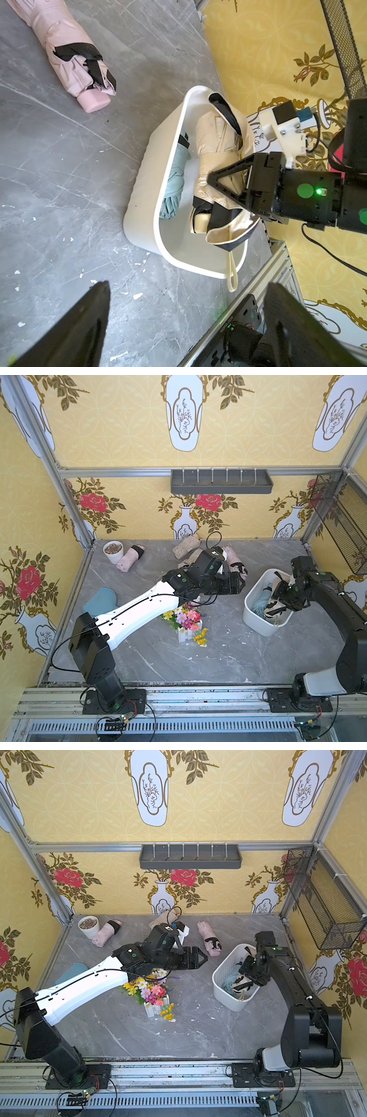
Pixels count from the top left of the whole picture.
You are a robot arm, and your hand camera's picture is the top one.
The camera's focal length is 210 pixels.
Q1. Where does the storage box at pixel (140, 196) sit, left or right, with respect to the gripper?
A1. Going by the photo, left.

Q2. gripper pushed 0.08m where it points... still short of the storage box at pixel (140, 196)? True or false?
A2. true

